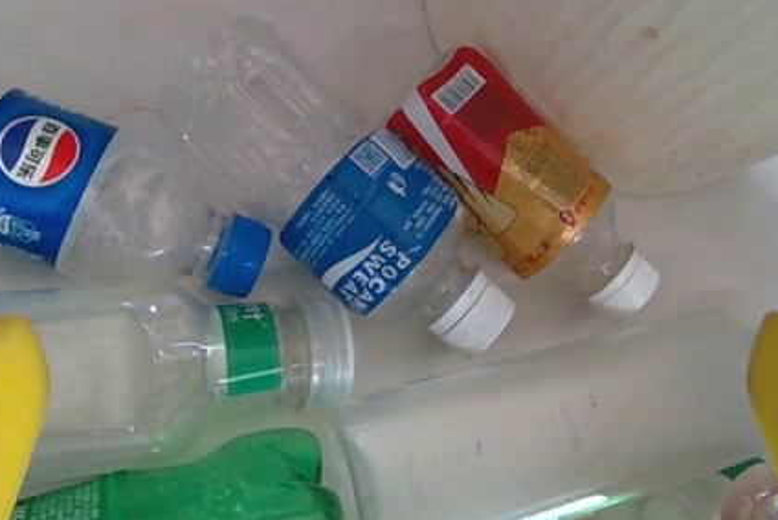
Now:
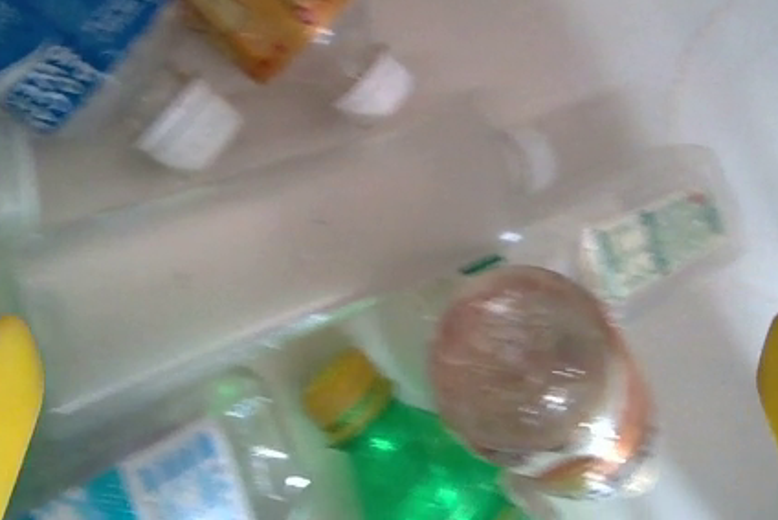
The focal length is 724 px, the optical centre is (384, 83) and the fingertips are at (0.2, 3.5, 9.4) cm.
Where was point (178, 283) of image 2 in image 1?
[473, 451]
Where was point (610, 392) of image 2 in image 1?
out of view
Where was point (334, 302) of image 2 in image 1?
[608, 483]
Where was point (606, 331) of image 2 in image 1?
out of view
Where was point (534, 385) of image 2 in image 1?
out of view
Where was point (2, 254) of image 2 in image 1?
[331, 414]
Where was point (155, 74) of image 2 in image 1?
[446, 266]
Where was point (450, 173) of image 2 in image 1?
[708, 366]
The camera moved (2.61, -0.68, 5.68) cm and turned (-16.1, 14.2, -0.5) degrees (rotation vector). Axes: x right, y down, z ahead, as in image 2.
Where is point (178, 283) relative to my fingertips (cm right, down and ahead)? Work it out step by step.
In image 1: (473, 451)
Lens distortion: small
Corrected for the turn = (473, 451) rotated by (16.1, -14.2, 0.5) degrees = (290, 221)
Shift in x = 290 - 178 = 112 px
Pixels from centre = 290 - 384 = -94 px
Depth = (focal length * move right - pixels from centre * move ahead) / shift = (724 * 2.61 - (-94) * 5.68) / 112 = (1889.64 - (-533.92)) / 112 = 2423.56 / 112 = 21.6 cm
Right of the camera = (x - centre x) * depth / focal length = (178 - 384) * 21.6 / 724 = -6.1 cm
Down from the camera = (y - centre y) * depth / focal length = (283 - 83) * 21.6 / 724 = 6.0 cm
Offset = (right, down, depth) - fingertips = (-6.1, 6.0, 21.6) - (0.2, 3.5, 9.4) = (-6.3, 2.5, 12.2) cm
Between the fingers? no
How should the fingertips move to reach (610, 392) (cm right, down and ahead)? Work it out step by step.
In image 1: out of view, so can't triangulate
Estimated depth ≈ 19.4 cm
Right of the camera = (x - centre x) * depth / focal length = (610 - 384) * 19.4 / 724 = 6.1 cm
Down from the camera = (y - centre y) * depth / focal length = (392 - 83) * 19.4 / 724 = 8.3 cm
Offset = (right, down, depth) - fingertips = (6.1, 8.3, 19.4) - (0.2, 3.5, 9.4) = (5.9, 4.8, 10.0) cm
Between the fingers? no
